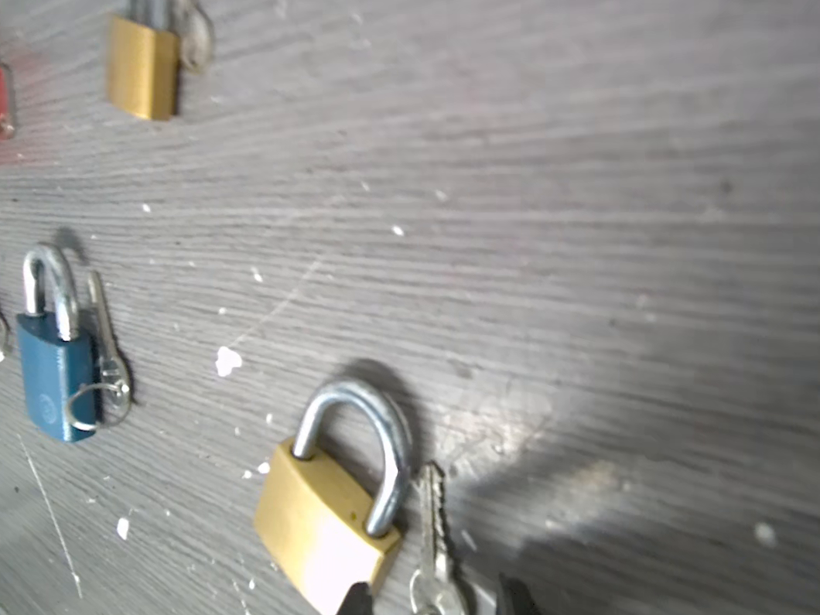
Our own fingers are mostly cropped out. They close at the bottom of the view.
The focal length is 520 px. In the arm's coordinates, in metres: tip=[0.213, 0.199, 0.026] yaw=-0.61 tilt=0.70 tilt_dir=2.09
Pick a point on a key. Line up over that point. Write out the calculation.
Key: at (435, 531)
Spot straight below the gripper: (471, 567)
Offset right in the picture ≈ -0.009 m
Offset up in the picture ≈ 0.004 m
Picture right, in the arm's axes = (cos(yaw), sin(yaw)) = (cos(-0.61), sin(-0.61)) = (0.820, -0.573)
Picture up, in the arm's axes = (-sin(yaw), cos(yaw)) = (0.573, 0.820)
Move = offset right * picture right + offset up * picture up = -0.009 * (0.820, -0.573) + 0.004 * (0.573, 0.820) = (-0.005, 0.008) m
New position = tip + move = (0.213, 0.199) + (-0.005, 0.008) = (0.208, 0.207) m
Distance to move = sqrt((-0.005)^2 + 0.008^2) = 0.009 m
Already lined up (within 0.02 m)? 0.009 < 0.02, so yes
